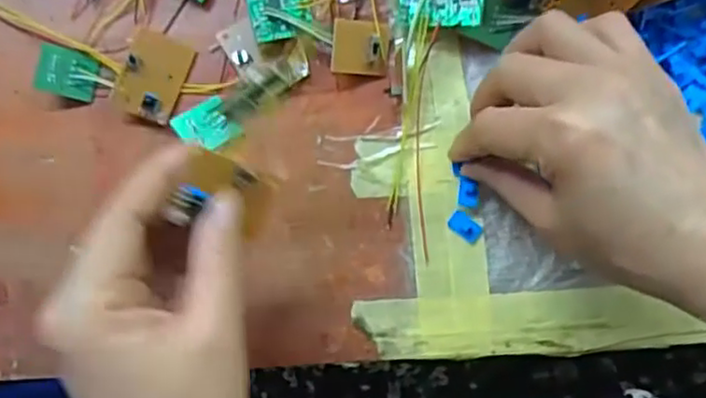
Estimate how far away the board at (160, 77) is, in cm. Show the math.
Endpoints: (168, 36), (136, 117)
True span ≈ 4.5 cm
Apparent span = √((168 - 136)² + (117 - 36)²) = 87 px
Focal length ≈ 670 px
Depth = focal length × true span / apparent span = 670 × 4.5 / 87 = 34.7 cm
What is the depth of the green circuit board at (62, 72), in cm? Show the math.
Endpoints: (35, 67), (96, 84)
True span ≈ 3.4 cm
Apparent span = √((96 - 35)² + (84 - 67)²) = 63 px
Depth = focal length × true span / apparent span = 670 × 3.4 / 63 = 36.2 cm
